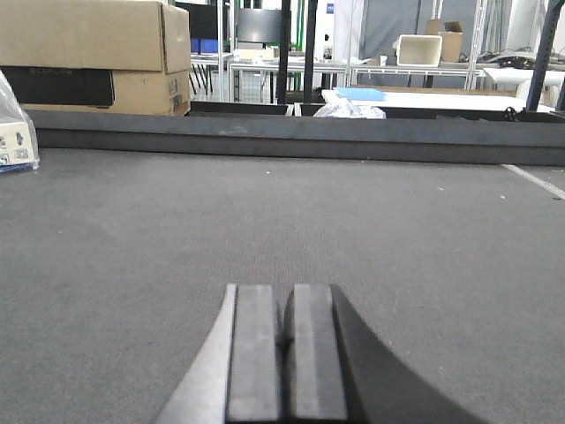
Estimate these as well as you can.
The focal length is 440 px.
What's the distance to point (x=439, y=378) from the camera position?
1) 191 mm
2) 998 mm
3) 331 mm
4) 575 mm
3)
Tell me the distance from the viewpoint to point (x=113, y=410).
1) 145 mm
2) 292 mm
2)
How far back from the lens is point (x=156, y=210)?
1) 1215 mm
2) 865 mm
3) 615 mm
4) 1707 mm
3)
Let me know whether point (x=554, y=357) is farther from the camera than 680 mm.
1) No
2) Yes
1)
is point (x=131, y=276) closer than 1000 mm to the camera
1) Yes
2) No
1)
Compute the depth of point (x=509, y=360) in camera coordinates.
1) 762 mm
2) 350 mm
2)
Measure point (x=131, y=276) to point (x=156, y=210), straight line.
1) 99 mm
2) 176 mm
3) 553 mm
4) 312 mm
2)
I'd like to know the distance between point (x=113, y=410) and point (x=385, y=216).
1) 209 mm
2) 892 mm
3) 432 mm
3)
